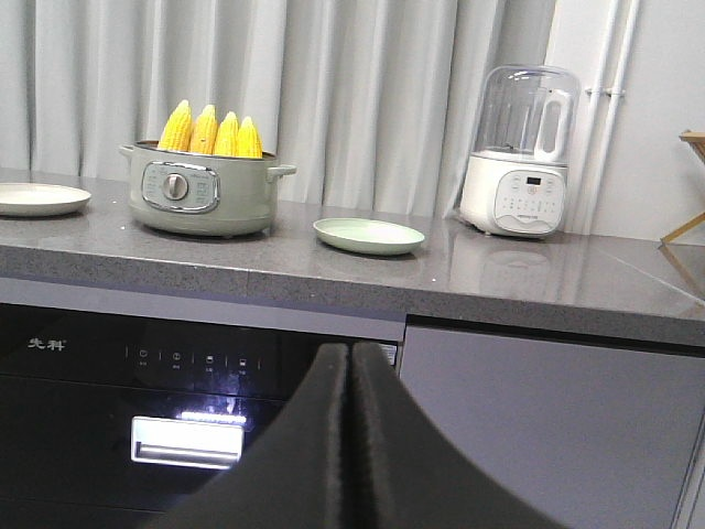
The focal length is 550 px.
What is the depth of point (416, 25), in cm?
129.2
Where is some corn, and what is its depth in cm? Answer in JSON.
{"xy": [177, 129], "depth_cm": 96.0}
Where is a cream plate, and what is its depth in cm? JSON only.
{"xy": [366, 231], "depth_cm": 102.5}
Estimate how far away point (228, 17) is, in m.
1.272
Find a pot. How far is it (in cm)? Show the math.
Pixel: (192, 193)
Edges: (128, 183), (276, 198)
Apparent size = sqrt((276 - 128)^2 + (198 - 183)^2) = 149 px
True size: about 23.3 cm
Depth = focal length * true size / apparent size = 550 * 23.3 / 149 = 86.0 cm
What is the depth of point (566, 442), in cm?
82.4
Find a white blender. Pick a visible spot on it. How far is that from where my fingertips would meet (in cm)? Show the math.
Where the fingertips would meet: pixel (353, 385), depth: about 12.0 cm
White blender: pixel (518, 168), depth: about 114.5 cm
Forward = object depth - fingertip depth = 114.5 - 12.0 = 102.5 cm
Right of the fingertips: about 34.3 cm
Down from the fingertips: about -19.5 cm
Total distance = sqrt(forward^2 + right^2 + down^2) = sqrt(102.5^2 + 34.3^2 + (-19.5)^2) = 109.8 cm
